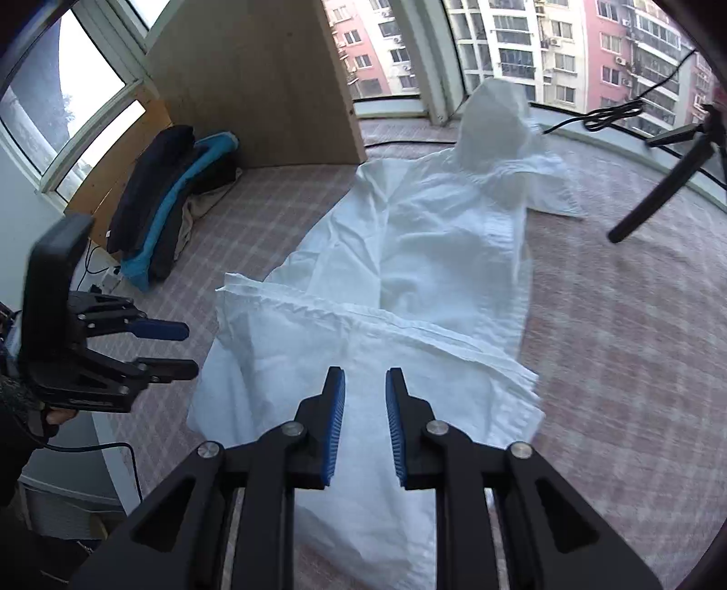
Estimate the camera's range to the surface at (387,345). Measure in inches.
Roughly 7.3 inches.
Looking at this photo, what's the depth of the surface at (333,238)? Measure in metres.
Roughly 0.245 metres.
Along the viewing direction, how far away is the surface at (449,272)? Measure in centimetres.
Roughly 21.3 centimetres.
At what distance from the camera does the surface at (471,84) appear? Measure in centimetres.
Roughly 30.4 centimetres.
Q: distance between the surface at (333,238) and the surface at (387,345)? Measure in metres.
Roughly 0.113 metres.
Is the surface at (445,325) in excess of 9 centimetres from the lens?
Yes.
